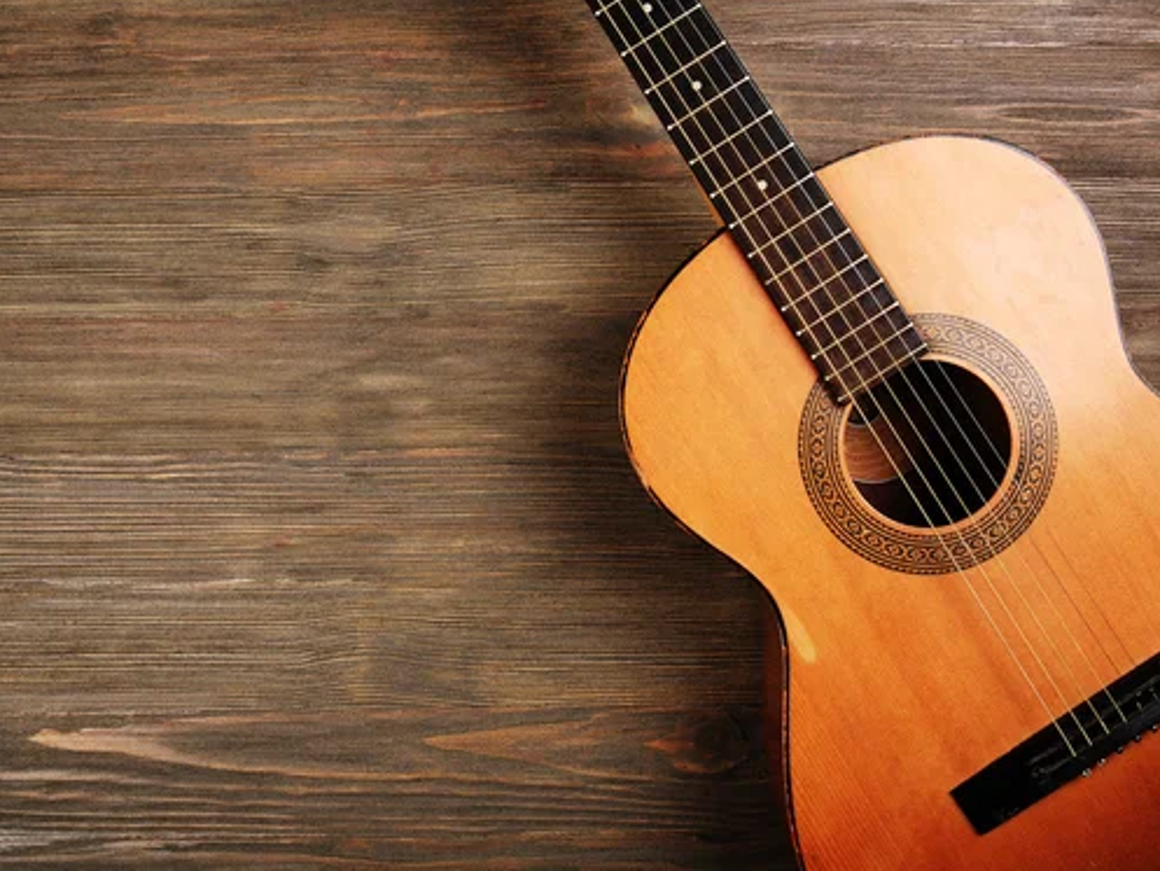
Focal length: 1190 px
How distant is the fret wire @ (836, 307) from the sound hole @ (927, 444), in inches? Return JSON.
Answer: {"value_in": 3.7}
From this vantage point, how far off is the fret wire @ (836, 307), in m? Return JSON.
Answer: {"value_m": 0.615}
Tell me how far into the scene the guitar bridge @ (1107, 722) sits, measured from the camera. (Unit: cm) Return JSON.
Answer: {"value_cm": 60.5}
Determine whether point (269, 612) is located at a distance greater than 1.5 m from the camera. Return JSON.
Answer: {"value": false}
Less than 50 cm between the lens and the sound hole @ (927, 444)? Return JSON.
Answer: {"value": false}
